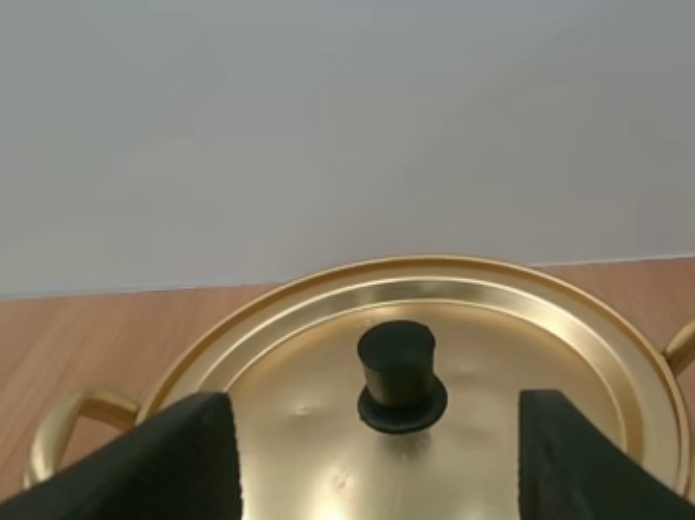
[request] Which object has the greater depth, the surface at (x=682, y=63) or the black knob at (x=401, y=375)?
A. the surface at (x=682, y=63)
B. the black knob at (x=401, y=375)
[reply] A
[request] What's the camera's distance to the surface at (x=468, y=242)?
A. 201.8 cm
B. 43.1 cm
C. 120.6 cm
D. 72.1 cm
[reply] B
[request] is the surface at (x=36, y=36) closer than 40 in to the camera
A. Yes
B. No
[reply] A
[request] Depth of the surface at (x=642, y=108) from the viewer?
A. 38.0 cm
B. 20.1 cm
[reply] A
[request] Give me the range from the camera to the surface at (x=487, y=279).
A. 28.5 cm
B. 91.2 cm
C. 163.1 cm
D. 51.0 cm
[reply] A
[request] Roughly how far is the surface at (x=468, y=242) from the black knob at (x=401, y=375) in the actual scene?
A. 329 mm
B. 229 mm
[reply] B
